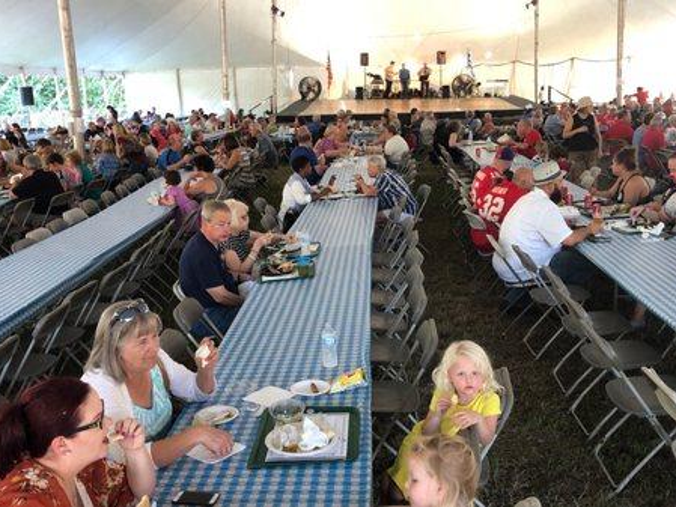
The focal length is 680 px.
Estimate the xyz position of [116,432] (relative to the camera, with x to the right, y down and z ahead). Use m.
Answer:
(-0.78, 0.63, 2.45)

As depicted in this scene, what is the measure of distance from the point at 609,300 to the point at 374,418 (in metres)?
3.51

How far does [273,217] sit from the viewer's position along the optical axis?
7615 mm

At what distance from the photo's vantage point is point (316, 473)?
260 cm

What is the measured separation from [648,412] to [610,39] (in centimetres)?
3247

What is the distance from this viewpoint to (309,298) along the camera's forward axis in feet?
15.3

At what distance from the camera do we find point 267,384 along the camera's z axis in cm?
338

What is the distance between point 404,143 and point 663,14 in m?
20.6

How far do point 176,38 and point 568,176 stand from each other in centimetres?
2404

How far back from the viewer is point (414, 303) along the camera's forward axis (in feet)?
15.4

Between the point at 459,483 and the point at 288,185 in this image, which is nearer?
the point at 459,483

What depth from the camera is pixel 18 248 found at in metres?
6.55

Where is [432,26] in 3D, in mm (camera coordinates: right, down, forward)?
(4831, -11562, 34521)

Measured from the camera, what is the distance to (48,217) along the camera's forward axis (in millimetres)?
9385

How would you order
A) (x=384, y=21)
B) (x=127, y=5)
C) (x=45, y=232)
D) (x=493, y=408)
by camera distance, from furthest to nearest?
(x=384, y=21)
(x=127, y=5)
(x=45, y=232)
(x=493, y=408)

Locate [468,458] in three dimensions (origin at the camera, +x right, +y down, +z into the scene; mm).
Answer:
(444, 694, 2293)

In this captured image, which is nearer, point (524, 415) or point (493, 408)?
point (493, 408)

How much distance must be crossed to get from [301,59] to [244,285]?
3163cm

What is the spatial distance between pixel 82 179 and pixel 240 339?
7.75 meters

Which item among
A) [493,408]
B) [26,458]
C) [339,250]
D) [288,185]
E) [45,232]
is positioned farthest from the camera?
[288,185]

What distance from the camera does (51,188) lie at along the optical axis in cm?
940

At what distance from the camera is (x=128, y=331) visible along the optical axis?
3000 mm
